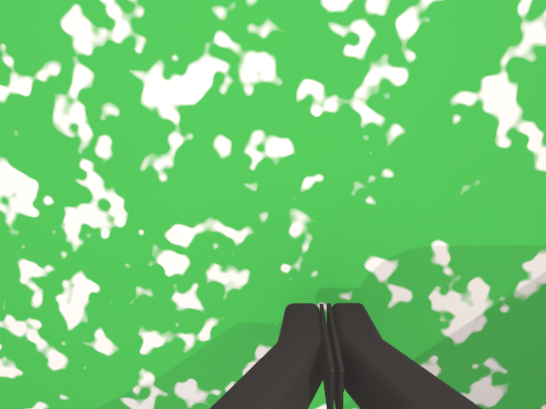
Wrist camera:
Input: Say the depth of the point at (492,216). A rough figure will do.
Output: around 116 millimetres
Input: Compute the depth of the point at (207,189) in camera coordinates. A rough figure will do.
Output: around 118 millimetres
Input: Range to the point at (453,270)? A rough figure will do.
Output: around 121 millimetres
Input: What is the true 3D distance from the point at (453,270) to the point at (300,46)? A rough figure will do.
Output: around 76 millimetres
Input: depth of the point at (178,250)
A rough figure will do.
Output: around 123 millimetres
Input: If I'm looking through this camera, how far away is the point at (300,46)? A rough figure will do.
Output: around 106 millimetres
